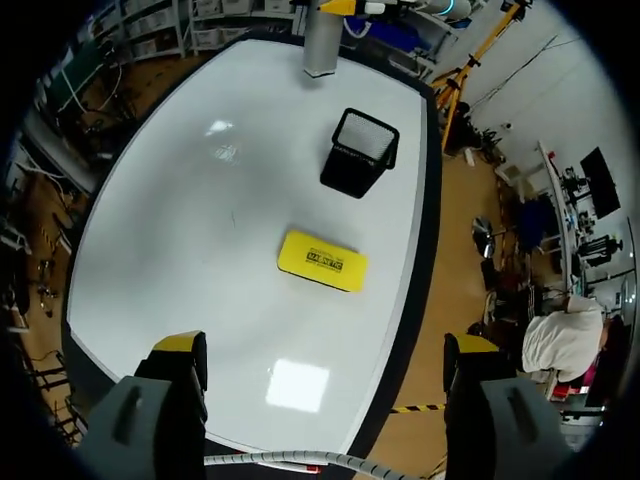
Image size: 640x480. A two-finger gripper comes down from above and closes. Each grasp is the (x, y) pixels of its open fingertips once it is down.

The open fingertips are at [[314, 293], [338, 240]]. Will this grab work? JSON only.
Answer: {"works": true}

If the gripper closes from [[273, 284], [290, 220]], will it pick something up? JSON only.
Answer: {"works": false, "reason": "off_balance"}

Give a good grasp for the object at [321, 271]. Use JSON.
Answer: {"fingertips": [[313, 290], [329, 239]]}

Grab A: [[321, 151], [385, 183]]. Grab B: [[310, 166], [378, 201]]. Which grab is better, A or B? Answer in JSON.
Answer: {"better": "A", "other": "misses"}

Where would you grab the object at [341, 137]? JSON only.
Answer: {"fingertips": [[325, 144], [387, 177]]}

